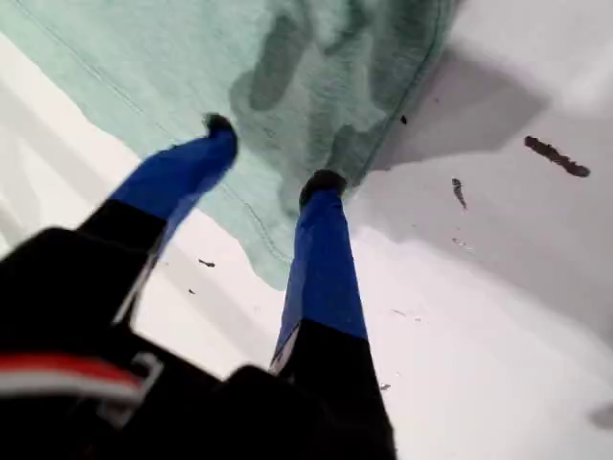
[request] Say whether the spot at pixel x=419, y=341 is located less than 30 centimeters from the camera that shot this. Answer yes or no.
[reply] Yes.
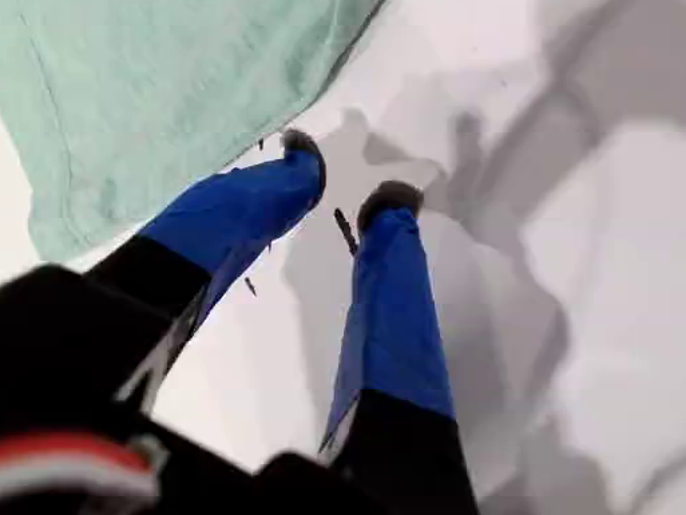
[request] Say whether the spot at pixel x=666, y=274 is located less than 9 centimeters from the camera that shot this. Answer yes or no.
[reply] No.
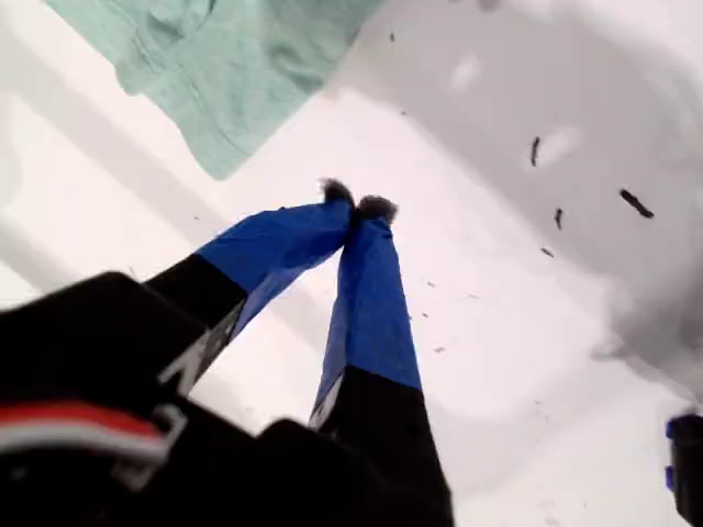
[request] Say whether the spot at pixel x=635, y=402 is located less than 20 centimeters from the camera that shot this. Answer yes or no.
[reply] No.
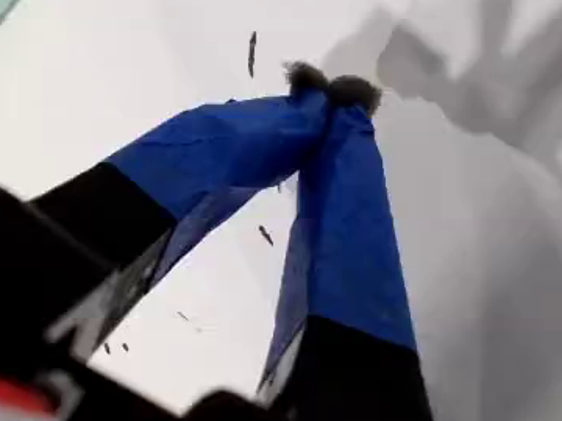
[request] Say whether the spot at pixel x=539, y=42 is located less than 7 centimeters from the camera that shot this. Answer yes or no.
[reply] No.
